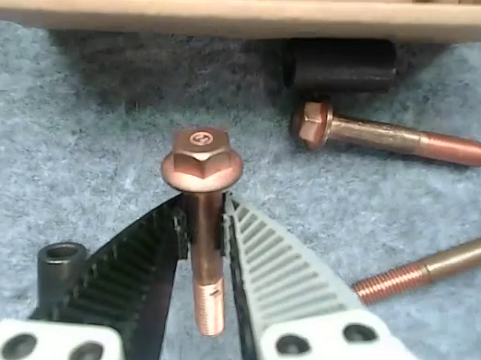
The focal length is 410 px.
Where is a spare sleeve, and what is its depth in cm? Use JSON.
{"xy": [341, 64], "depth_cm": 13.9}
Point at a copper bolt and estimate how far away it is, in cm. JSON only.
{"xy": [202, 166], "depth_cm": 11.0}
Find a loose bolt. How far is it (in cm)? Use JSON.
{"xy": [388, 136], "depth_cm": 15.0}
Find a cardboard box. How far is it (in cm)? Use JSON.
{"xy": [195, 12], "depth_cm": 10.1}
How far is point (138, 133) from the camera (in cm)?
15.8
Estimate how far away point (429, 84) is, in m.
0.16
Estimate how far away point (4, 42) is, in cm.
15.2
